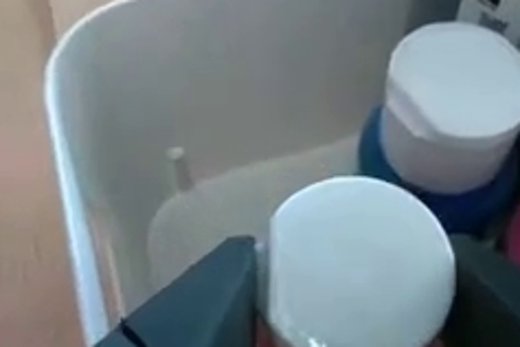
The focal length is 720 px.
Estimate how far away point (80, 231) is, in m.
0.141
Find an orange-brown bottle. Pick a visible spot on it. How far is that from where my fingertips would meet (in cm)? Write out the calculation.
Where the fingertips would meet: at (365, 272), depth ≈ 10.9 cm
Orange-brown bottle: at (358, 271), depth ≈ 9.6 cm
Forward = object depth - fingertip depth = 9.6 - 10.9 = -1.3 cm
Right of the fingertips ≈ -0.2 cm
Down from the fingertips ≈ -0.2 cm
Straight-line distance = sqrt(forward^2 + right^2 + down^2) = sqrt((-1.3)^2 + (-0.2)^2 + (-0.2)^2) = 1.3 cm
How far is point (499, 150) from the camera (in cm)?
13.1
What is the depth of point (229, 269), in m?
0.091
